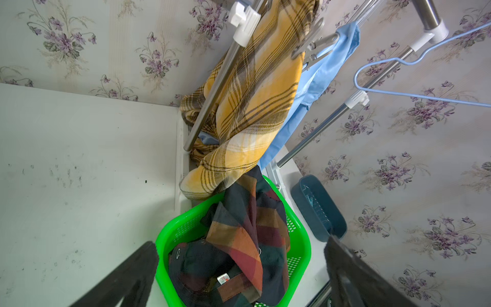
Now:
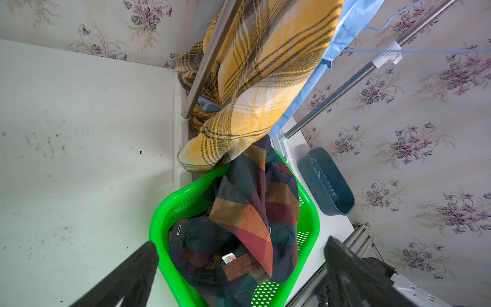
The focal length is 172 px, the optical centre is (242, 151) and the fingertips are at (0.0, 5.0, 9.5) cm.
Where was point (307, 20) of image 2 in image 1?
[277, 88]
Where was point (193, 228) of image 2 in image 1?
[191, 251]
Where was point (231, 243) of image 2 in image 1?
[226, 265]
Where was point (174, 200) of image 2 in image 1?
[174, 225]
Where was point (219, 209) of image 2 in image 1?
[215, 232]
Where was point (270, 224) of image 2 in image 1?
[260, 246]
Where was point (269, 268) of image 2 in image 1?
[259, 286]
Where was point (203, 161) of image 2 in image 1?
[202, 189]
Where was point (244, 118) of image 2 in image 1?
[235, 155]
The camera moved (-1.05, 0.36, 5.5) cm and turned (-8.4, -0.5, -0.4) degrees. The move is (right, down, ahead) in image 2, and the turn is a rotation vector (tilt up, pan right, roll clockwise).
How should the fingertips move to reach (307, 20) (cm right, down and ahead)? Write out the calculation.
Match in image 1: (277, 88)
Lens distortion: small
Corrected for the turn = (277, 88) rotated by (8.4, 0.5, 0.4) degrees = (282, 58)
Parallax in y = 58 − 20 = 38 px
Pixels from centre = 58 − 151 = -93 px
Depth = (focal length × move down − pixels from centre × move ahead) / parallax = (172 × 0.36 − (-93) × 5.5) / 38 = (61.92 − (-511.5)) / 38 = 573.42 / 38 = 15.1 cm
Right of the camera ≈ 5.7 cm
Down from the camera ≈ -10.8 cm
Offset = (right, down, depth) − fingertips = (5.7, -10.8, 15.1) − (0.0, 5.0, 9.5) = (5.7, -15.8, 5.6) cm
Would the fingertips close on that exact spot? no
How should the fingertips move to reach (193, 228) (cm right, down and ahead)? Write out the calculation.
Match in image 1: (191, 251)
Lens distortion: small
Corrected for the turn = (191, 251) rotated by (8.4, 0.5, 0.4) degrees = (196, 219)
Parallax in y = 219 − 228 = -9 px, too small to triangulate
Estimated depth ≈ 31.3 cm
Right of the camera ≈ -8.9 cm
Down from the camera ≈ 13.1 cm
Offset = (right, down, depth) − fingertips = (-8.9, 13.1, 31.3) − (0.0, 5.0, 9.5) = (-8.9, 8.1, 21.8) cm
Would the fingertips close on that exact spot? no
